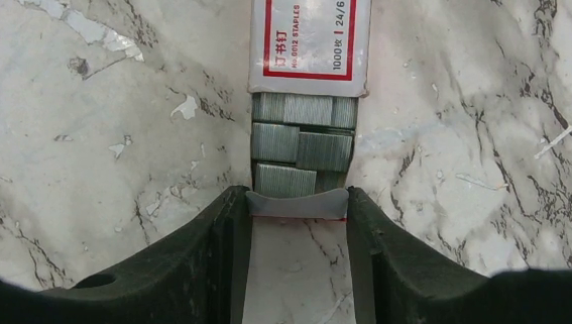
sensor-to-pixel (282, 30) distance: 140 millimetres
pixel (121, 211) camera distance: 157 millimetres
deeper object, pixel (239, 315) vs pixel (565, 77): Pixel (565, 77)
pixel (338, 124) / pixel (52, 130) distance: 96 millimetres
